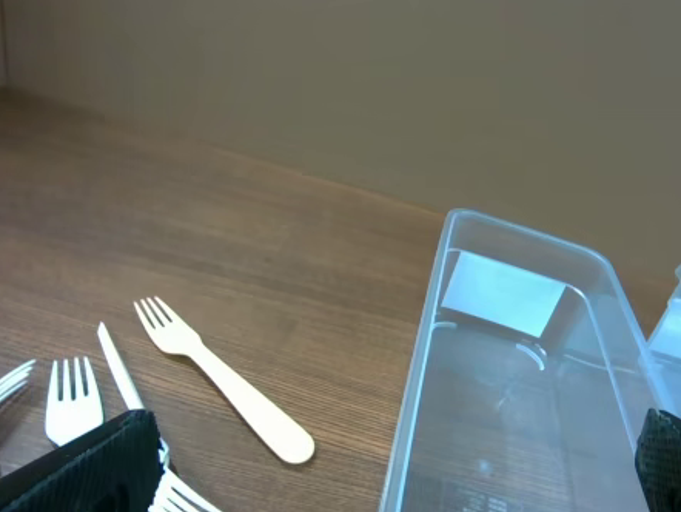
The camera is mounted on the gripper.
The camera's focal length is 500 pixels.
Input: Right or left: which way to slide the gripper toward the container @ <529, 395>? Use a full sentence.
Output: To reach the container @ <529, 395>, the hand has to go right.
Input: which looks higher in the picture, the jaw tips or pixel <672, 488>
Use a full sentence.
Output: The jaw tips are higher in the picture.
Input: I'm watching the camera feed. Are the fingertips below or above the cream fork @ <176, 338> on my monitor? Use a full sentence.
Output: The fingertips appear below the cream fork @ <176, 338> in the picture.
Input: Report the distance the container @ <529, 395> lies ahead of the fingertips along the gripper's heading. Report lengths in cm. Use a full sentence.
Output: Counting only the direction the gripper points, the container @ <529, 395> is ahead of the jaw tips by 22.5 cm.
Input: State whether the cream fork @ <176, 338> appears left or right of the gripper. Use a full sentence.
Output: To bring the tool in line with the cream fork @ <176, 338>, nudge it left.
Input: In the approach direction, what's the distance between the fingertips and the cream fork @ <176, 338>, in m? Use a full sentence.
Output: Looking down the gripper's axis, the fingertips are behind the cream fork @ <176, 338> by 0.201 m.
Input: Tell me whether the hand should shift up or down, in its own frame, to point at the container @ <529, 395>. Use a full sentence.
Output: In the gripper's own frame, the vertical direction toward the container @ <529, 395> is down.
